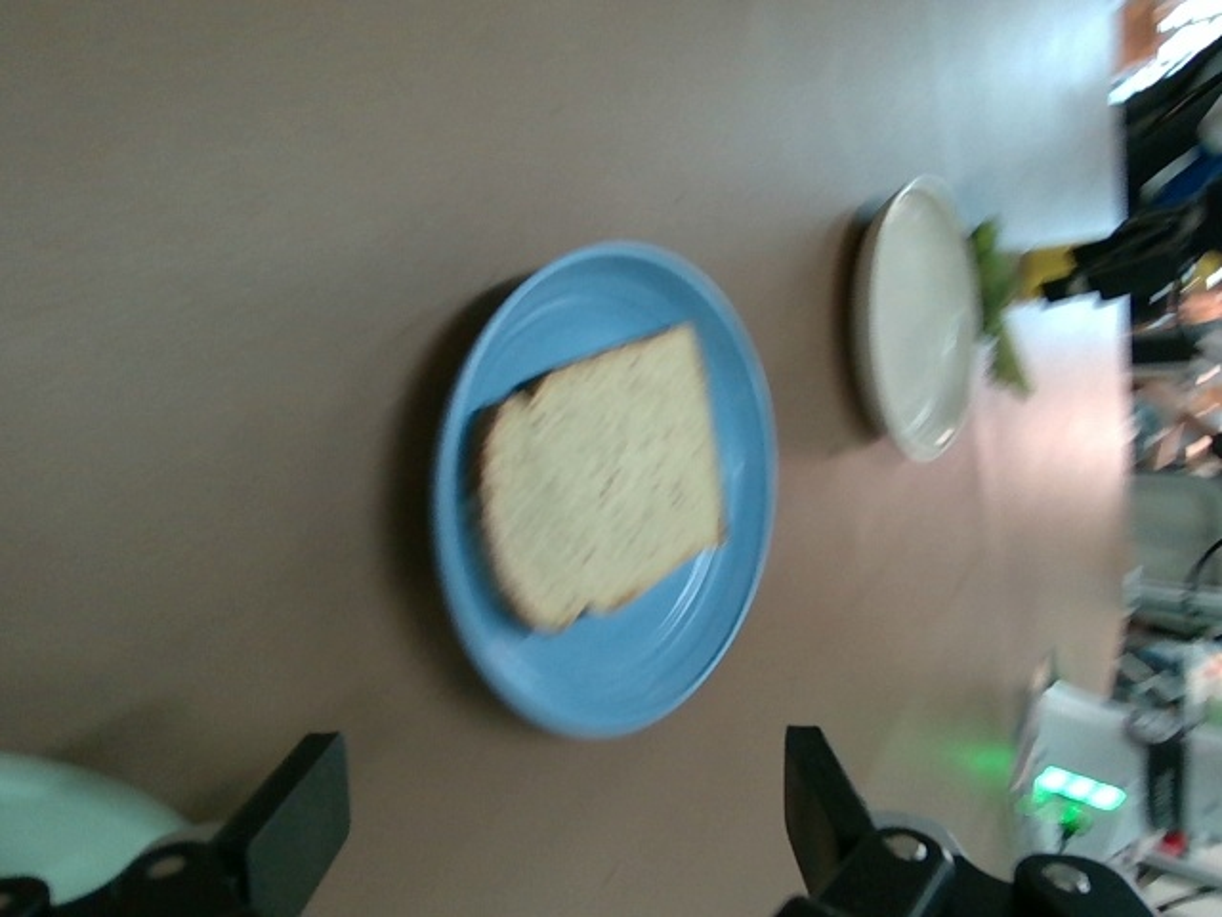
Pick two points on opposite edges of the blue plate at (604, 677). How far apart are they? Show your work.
Physical span ≈ 20.3 cm
Edges: (605, 243), (605, 736)
Apparent span = 736 − 243 = 493 px
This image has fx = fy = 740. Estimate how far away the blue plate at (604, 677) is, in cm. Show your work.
Depth = focal length × physical span / apparent span = 740 × 20.3 / 493 = 30.5 cm
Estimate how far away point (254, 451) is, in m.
0.226
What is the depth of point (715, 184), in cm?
39.8
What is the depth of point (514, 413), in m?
0.261
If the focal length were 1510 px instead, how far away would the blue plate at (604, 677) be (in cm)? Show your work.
Depth = focal length × physical span / apparent span = 1510 × 20.3 / 493 = 62.2 cm
